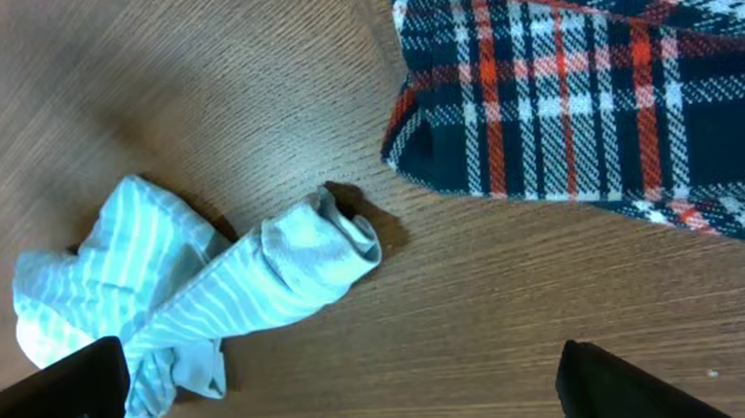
Q1. Going 30 cm along the direction the fingers point: short of the striped cloth at (171,289) still? (Y/N)
A1. N.

Q2. Should the end effector go left or right so it's aligned with the striped cloth at (171,289)? Reply in plain English.
A2. I'm going with left.

